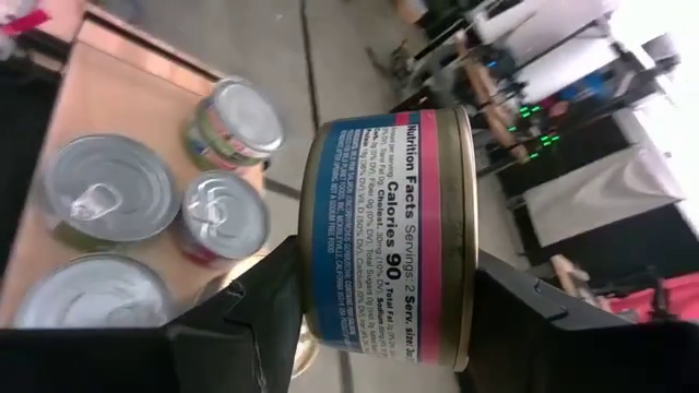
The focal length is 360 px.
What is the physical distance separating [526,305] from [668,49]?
16.356ft

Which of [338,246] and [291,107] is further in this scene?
[291,107]

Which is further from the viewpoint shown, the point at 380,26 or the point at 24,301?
the point at 380,26

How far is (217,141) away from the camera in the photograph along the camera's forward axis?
32.5cm

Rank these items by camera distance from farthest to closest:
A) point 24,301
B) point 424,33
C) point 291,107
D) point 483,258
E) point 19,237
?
point 424,33 → point 291,107 → point 19,237 → point 24,301 → point 483,258

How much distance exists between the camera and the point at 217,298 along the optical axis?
0.067m

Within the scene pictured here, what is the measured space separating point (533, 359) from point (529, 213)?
17.160ft

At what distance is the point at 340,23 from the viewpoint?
3.524 meters

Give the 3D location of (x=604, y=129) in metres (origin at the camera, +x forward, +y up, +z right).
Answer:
(4.232, 0.781, 3.081)

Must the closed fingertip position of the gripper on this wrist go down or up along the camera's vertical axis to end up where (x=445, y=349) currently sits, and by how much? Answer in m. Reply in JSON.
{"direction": "down", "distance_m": 0.021}

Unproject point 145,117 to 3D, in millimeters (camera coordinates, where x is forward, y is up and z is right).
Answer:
(331, 72, -190)

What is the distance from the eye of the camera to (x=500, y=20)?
144.30 inches

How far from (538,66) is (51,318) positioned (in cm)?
438.4

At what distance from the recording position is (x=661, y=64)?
3.666m

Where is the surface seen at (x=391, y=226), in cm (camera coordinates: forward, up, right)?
(8.6, -0.8, 1.0)

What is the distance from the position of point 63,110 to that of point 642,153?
5.037m

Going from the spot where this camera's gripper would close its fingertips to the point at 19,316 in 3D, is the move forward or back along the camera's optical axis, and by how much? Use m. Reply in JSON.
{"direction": "forward", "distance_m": 0.079}

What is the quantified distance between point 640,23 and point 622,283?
2.761 meters

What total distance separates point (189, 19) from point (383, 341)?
2.266 metres

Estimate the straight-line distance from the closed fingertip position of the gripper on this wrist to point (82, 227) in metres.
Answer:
0.215

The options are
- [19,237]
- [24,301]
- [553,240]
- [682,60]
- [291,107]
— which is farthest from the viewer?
[553,240]

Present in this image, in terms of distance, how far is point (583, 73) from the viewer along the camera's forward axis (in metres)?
3.764

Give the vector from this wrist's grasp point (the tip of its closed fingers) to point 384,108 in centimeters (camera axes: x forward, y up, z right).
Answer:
(330.4, 84.1, 33.8)

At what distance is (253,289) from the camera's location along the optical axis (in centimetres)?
7.1

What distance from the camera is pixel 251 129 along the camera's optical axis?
33.6 cm

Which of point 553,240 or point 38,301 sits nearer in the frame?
point 38,301

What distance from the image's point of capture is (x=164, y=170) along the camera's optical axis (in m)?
0.284
